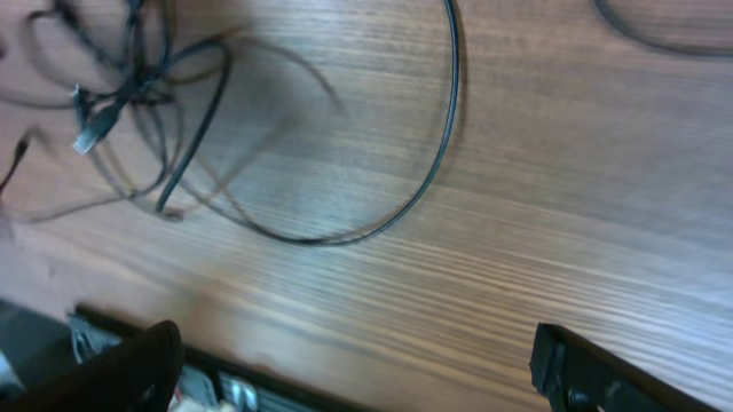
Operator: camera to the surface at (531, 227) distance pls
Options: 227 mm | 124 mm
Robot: 227 mm
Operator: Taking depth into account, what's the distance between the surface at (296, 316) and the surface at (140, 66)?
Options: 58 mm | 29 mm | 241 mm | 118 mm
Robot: 241 mm
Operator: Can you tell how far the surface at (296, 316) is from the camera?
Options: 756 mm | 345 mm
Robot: 345 mm
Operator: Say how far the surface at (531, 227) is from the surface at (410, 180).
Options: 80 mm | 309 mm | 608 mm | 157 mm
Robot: 80 mm
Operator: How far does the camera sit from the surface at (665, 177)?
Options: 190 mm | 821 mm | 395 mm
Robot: 190 mm
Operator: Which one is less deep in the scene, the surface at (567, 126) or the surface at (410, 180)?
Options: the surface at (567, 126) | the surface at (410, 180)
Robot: the surface at (567, 126)
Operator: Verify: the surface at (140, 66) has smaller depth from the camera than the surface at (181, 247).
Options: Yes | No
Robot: Yes
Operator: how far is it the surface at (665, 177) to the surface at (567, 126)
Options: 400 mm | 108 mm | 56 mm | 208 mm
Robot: 56 mm
